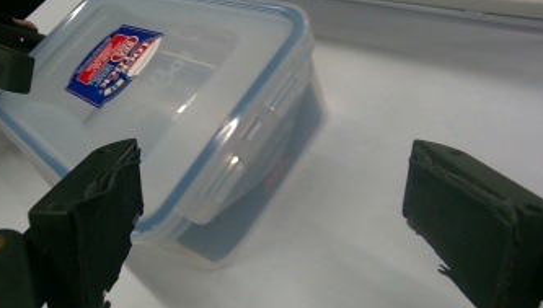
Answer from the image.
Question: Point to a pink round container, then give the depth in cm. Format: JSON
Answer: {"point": null, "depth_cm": null}

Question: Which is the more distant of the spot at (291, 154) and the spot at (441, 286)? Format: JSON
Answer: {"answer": "spot at (291, 154)"}

